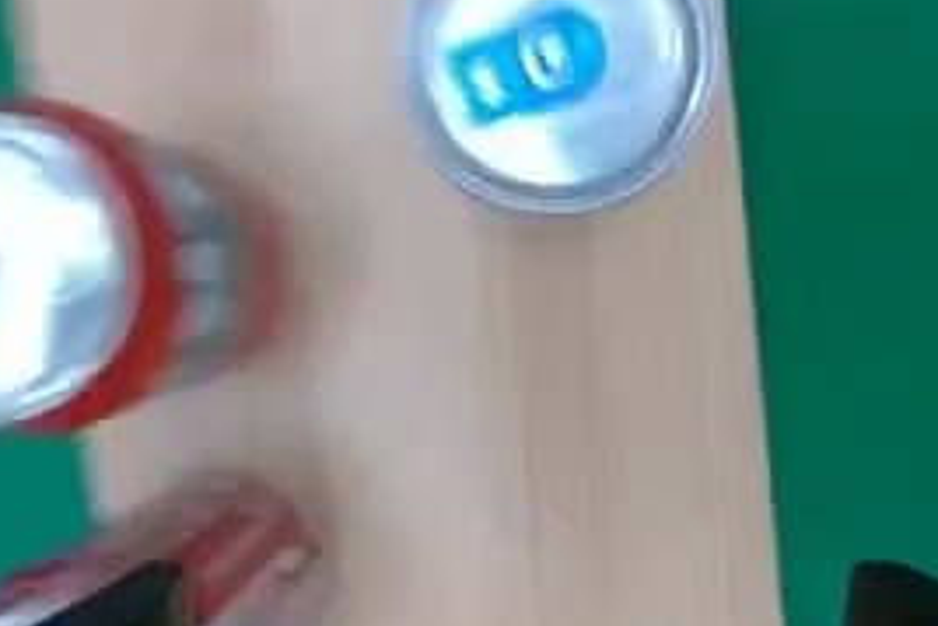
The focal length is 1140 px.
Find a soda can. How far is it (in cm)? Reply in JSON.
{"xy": [61, 264], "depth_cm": 20.1}
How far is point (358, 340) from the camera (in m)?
0.32
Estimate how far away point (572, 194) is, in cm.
18.7
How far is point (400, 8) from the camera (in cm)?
31.1
